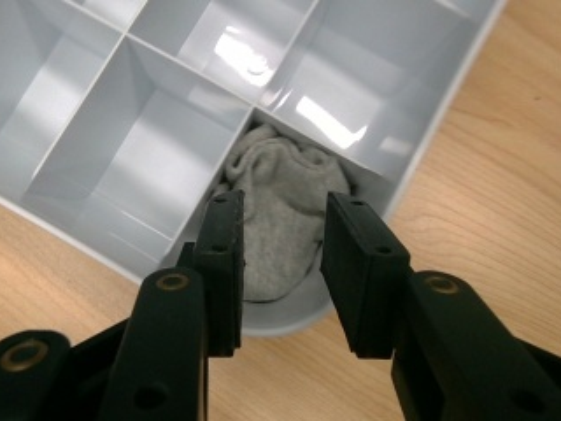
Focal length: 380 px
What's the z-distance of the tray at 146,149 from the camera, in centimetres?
20.3 cm
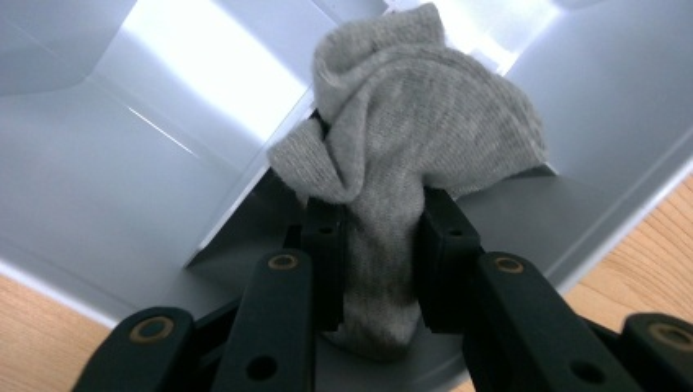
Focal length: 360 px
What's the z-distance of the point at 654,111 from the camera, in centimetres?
8.3 cm
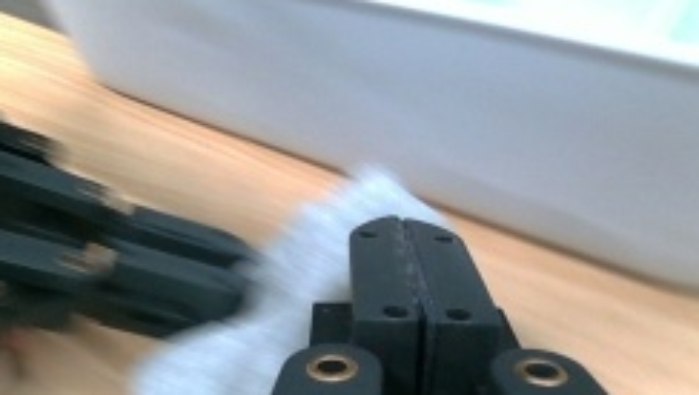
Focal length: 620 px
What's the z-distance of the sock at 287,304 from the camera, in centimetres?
16.2 cm
